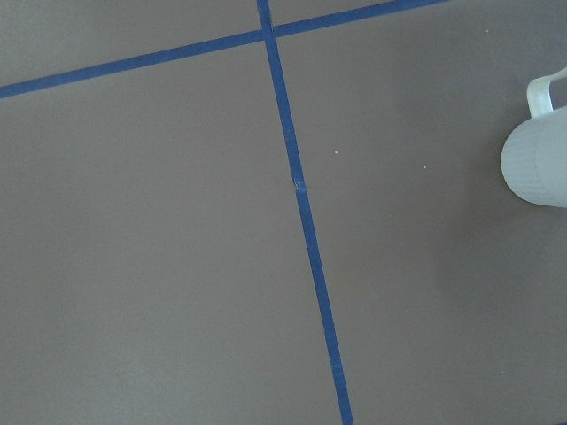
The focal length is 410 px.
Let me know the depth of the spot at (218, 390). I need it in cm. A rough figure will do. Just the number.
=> 38
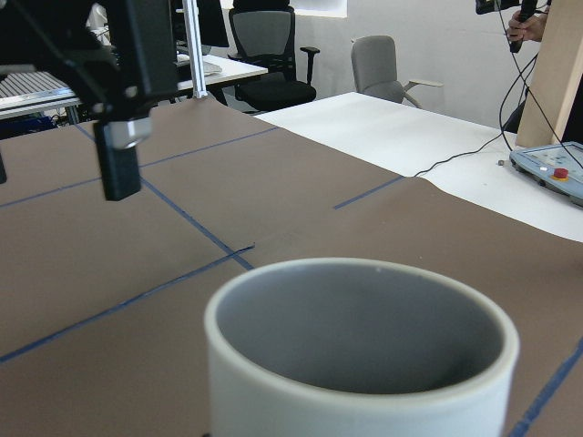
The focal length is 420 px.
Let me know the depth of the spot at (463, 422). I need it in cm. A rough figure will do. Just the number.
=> 12
